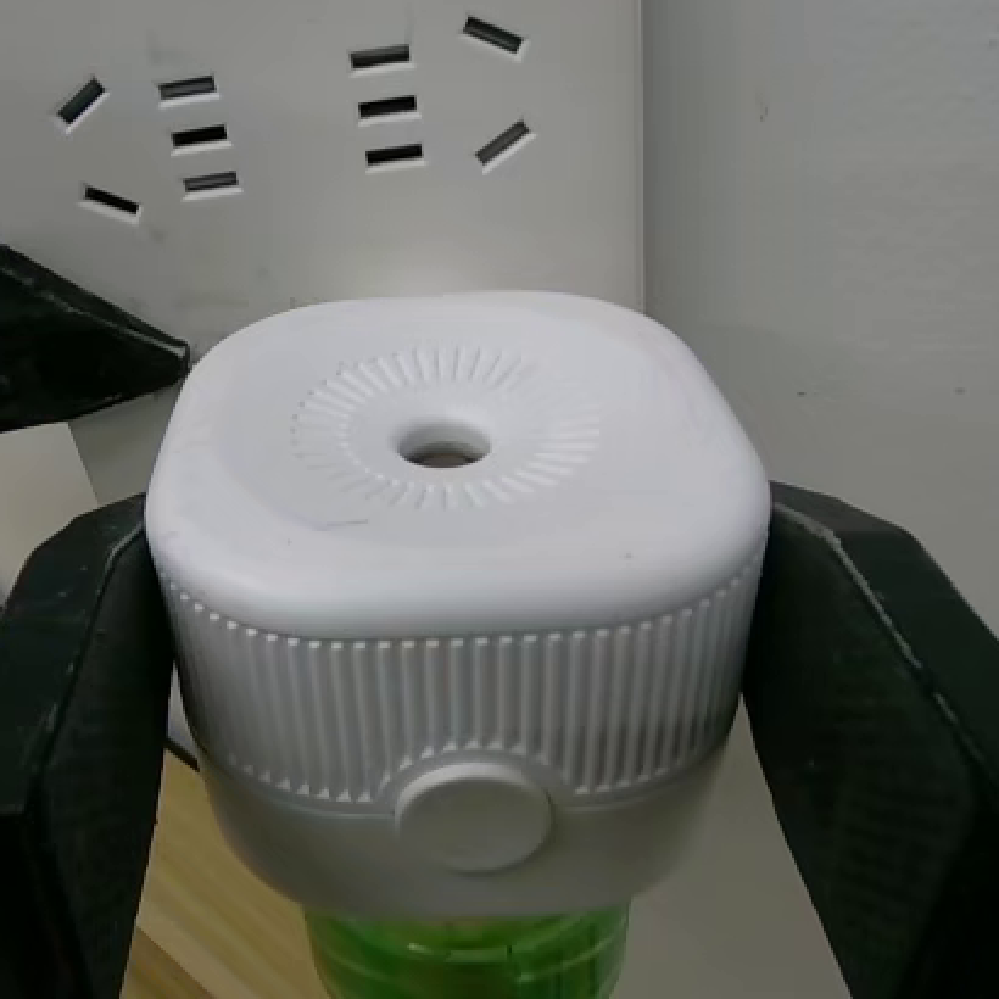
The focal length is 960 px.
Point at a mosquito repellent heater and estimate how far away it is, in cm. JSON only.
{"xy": [459, 561], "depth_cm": 7.1}
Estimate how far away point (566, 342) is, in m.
0.105
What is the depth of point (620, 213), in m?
0.127
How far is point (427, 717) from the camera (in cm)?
7.3
